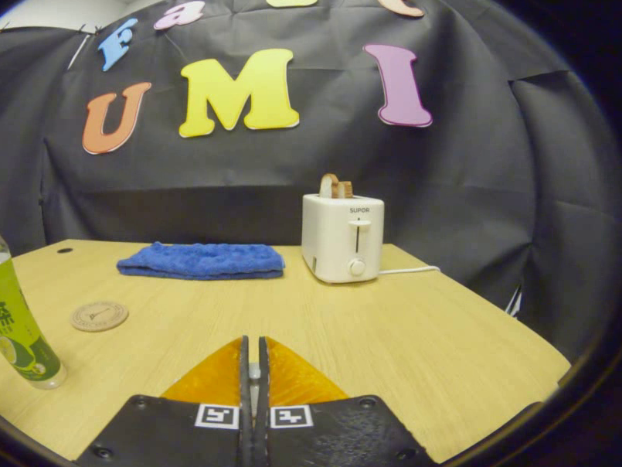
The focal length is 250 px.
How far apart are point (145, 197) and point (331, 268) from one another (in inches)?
22.46

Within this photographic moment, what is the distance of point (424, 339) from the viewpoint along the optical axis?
266mm

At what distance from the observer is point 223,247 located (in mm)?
527

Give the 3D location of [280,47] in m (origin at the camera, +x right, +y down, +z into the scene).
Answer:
(-0.050, -0.657, 0.568)

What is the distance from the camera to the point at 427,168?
0.625 metres

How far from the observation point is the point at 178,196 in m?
0.606

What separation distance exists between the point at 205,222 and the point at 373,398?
2.133 ft

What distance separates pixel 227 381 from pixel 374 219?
1.267 ft

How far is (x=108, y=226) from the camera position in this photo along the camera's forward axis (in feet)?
2.010

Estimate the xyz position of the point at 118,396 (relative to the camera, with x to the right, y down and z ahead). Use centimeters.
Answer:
(-15.6, 17.0, 12.2)

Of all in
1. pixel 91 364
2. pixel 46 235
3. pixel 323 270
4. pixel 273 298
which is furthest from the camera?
pixel 46 235

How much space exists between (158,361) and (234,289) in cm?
21.9

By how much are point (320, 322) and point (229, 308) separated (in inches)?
5.26

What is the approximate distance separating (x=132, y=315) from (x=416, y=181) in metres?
0.726

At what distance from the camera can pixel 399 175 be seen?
64.1cm

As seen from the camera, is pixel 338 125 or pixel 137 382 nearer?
pixel 137 382

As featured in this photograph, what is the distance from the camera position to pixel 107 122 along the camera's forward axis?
568 millimetres

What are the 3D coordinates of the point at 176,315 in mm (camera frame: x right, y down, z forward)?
(-184, 134, 296)

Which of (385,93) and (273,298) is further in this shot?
(385,93)

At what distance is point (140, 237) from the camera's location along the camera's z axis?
0.627 meters

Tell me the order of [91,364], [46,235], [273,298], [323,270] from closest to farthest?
[91,364] < [273,298] < [323,270] < [46,235]

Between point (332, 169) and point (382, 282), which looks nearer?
point (382, 282)

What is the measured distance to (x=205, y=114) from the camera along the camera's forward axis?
586 mm
